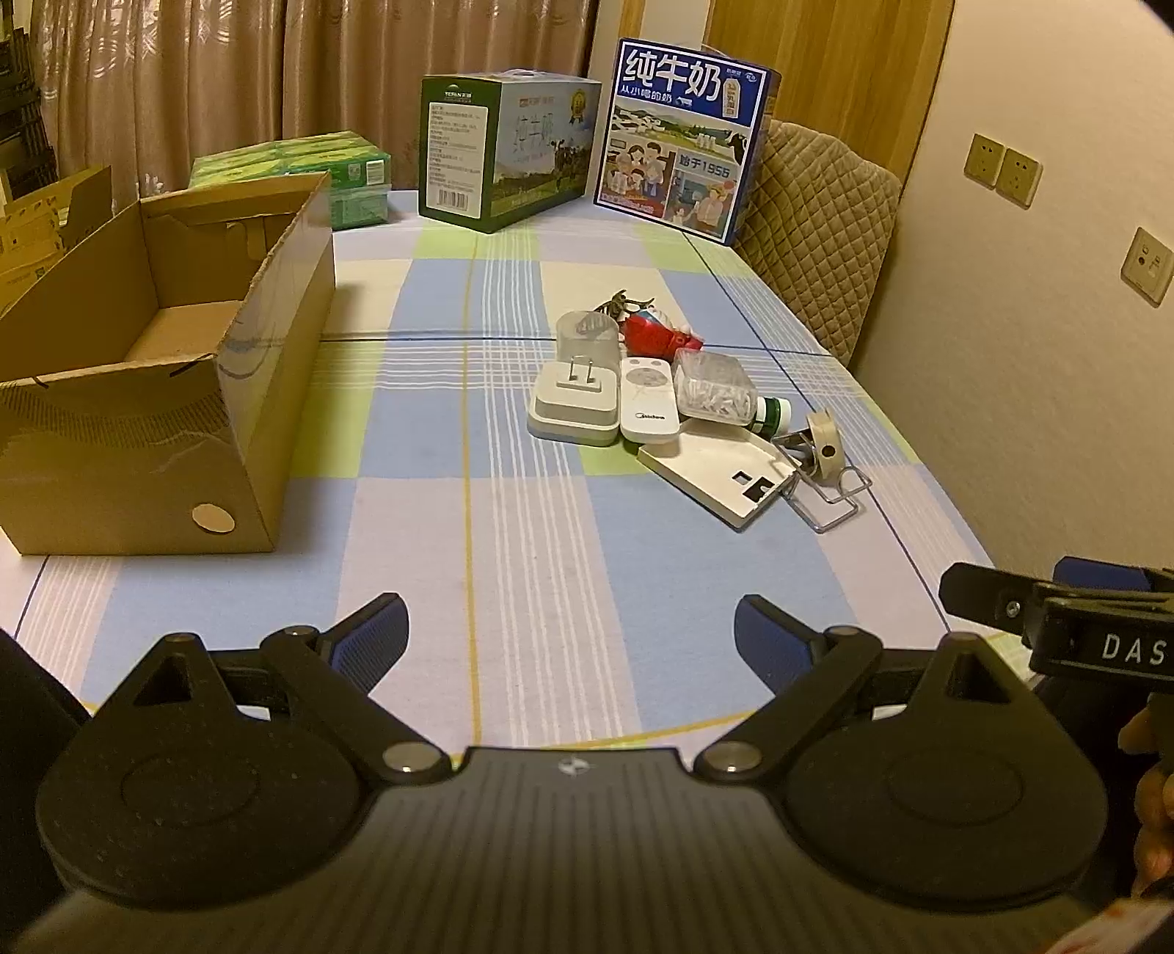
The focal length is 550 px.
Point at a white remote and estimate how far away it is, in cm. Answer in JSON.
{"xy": [648, 409], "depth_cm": 38.4}
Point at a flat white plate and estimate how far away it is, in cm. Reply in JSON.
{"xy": [720, 470], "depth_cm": 37.5}
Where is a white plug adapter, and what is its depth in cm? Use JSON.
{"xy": [574, 401], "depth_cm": 37.2}
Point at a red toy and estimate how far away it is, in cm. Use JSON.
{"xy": [657, 335], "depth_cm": 45.2}
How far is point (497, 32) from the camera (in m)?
1.155
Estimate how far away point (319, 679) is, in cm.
7.4
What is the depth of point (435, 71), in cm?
122.2
